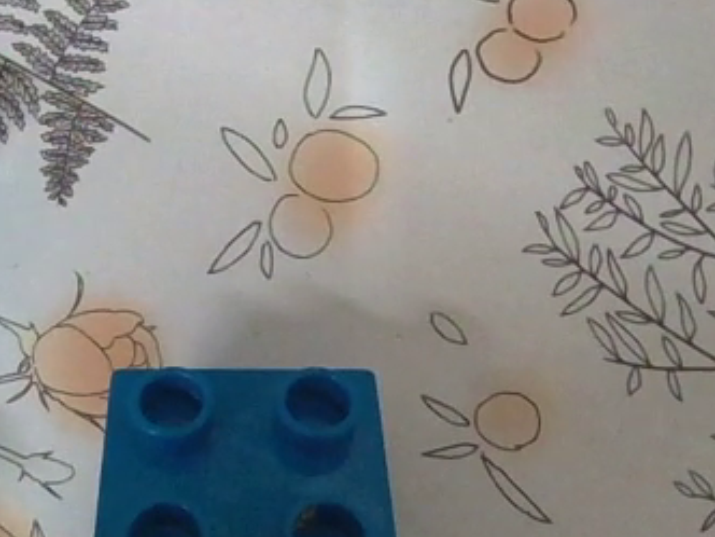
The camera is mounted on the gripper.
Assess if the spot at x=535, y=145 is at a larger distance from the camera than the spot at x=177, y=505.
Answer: Yes.
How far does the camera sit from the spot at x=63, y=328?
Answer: Approx. 11.9 cm.
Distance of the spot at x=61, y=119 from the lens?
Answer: Approx. 12.7 cm.
